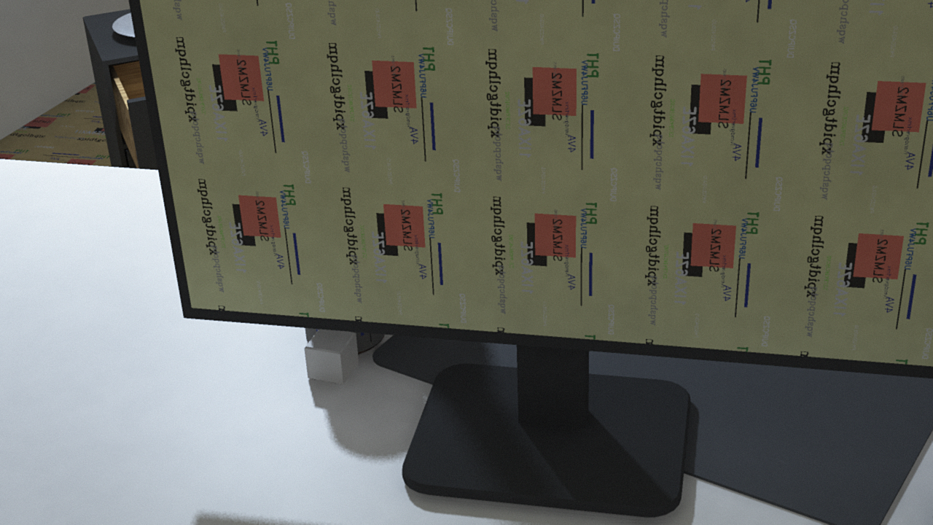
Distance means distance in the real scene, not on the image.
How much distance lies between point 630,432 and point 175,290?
500 millimetres

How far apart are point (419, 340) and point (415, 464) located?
19.2 cm

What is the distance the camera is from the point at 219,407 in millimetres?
1161

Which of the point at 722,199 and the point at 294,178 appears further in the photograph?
the point at 294,178

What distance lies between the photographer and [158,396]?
1.180 m

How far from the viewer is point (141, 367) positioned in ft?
3.998

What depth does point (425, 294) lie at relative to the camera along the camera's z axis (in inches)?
41.26

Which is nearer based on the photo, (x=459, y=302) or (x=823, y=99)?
(x=823, y=99)

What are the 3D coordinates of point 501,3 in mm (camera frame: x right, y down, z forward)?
(24, -176, 914)

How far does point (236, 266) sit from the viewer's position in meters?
1.070

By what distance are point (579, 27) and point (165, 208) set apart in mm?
364

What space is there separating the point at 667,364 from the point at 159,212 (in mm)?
610

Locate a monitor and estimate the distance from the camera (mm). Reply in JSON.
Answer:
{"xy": [555, 205], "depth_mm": 985}

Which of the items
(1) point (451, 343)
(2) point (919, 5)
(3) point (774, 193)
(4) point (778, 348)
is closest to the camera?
(2) point (919, 5)

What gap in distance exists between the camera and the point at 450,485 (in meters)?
1.040

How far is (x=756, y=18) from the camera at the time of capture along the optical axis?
884 mm

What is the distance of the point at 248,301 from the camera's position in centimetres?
108.6

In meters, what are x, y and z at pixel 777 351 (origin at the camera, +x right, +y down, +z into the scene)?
(0.234, 0.067, 1.011)
